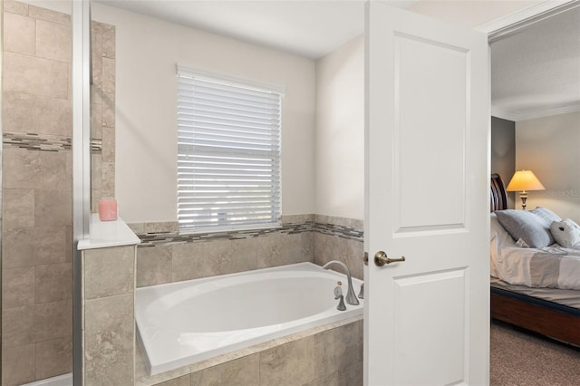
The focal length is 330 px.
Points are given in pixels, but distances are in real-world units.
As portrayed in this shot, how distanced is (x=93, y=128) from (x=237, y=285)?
154 cm

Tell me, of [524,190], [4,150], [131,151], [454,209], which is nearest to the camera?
[4,150]

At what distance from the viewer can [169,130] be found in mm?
2549

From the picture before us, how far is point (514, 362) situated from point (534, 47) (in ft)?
8.41

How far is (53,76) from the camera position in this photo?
4.58 feet

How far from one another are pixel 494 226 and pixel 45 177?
143 inches

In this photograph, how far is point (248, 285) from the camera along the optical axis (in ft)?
8.60

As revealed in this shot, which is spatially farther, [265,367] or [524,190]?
[524,190]

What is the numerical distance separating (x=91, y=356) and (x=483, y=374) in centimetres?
195

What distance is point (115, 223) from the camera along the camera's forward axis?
1.70m

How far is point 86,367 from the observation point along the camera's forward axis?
1168mm

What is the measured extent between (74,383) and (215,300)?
3.50 ft

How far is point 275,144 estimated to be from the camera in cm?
307

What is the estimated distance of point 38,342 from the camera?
1640 millimetres

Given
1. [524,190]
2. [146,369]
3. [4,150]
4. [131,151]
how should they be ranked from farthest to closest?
1. [524,190]
2. [131,151]
3. [146,369]
4. [4,150]

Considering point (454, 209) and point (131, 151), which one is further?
point (131, 151)

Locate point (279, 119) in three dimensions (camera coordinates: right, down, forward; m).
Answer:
(-0.10, -0.69, 3.07)

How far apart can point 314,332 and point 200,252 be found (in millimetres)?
1274

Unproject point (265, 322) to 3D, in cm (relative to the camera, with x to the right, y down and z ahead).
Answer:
(-19, 102, 258)

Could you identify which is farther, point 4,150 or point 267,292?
point 267,292

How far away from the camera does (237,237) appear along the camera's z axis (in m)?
2.81

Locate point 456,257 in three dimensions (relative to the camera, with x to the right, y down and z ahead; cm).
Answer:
(87, 34, 171)

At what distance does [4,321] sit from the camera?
129cm
